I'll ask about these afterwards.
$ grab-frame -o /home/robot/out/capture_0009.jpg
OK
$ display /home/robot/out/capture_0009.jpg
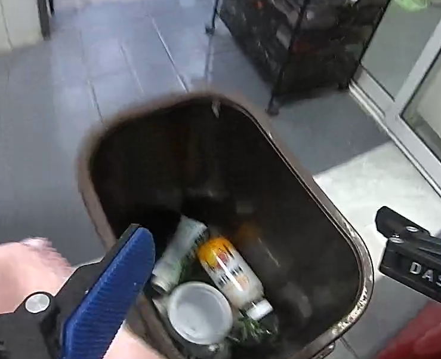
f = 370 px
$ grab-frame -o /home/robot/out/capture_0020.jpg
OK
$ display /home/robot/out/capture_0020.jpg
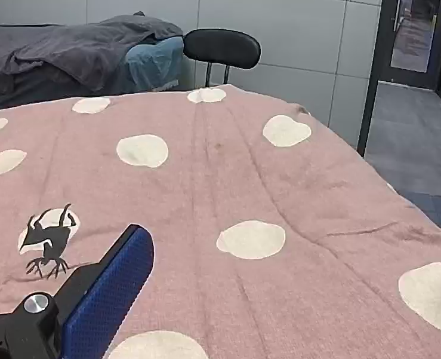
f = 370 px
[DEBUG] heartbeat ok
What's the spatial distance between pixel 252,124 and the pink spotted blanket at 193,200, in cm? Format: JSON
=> {"result_cm": 14.8}
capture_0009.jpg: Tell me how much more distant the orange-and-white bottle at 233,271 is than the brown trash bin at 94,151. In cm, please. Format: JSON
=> {"result_cm": 19.6}
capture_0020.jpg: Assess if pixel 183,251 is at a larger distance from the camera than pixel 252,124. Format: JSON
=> {"result": false}
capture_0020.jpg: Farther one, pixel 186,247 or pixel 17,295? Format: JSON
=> {"result": "pixel 186,247"}
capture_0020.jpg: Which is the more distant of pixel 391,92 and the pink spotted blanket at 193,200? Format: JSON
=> {"result": "pixel 391,92"}
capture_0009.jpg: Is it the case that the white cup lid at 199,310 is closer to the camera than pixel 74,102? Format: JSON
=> {"result": true}
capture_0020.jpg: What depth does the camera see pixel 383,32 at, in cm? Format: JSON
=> {"result_cm": 121.1}
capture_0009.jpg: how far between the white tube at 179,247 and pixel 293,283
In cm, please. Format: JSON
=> {"result_cm": 19.2}
